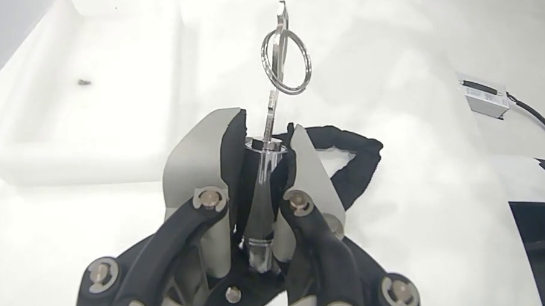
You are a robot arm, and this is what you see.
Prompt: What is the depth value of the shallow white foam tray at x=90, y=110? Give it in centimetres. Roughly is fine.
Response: ~31cm

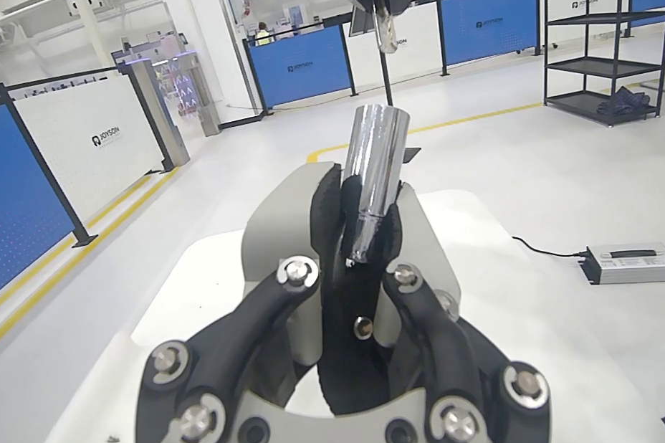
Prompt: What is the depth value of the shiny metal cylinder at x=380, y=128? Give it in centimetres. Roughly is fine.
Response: ~11cm

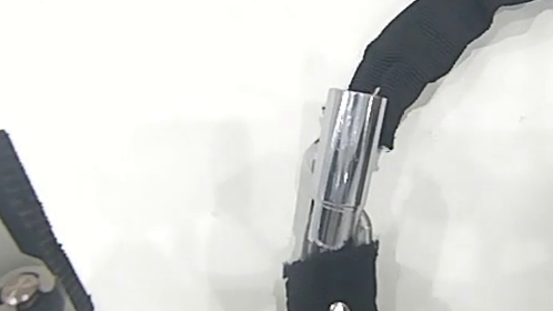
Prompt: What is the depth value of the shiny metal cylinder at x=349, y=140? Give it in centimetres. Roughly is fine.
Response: ~17cm

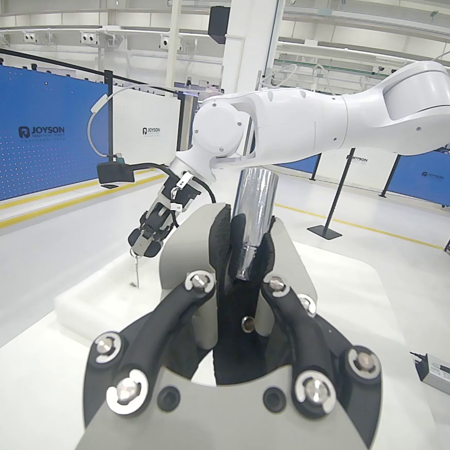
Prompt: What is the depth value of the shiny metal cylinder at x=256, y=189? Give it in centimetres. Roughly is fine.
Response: ~12cm

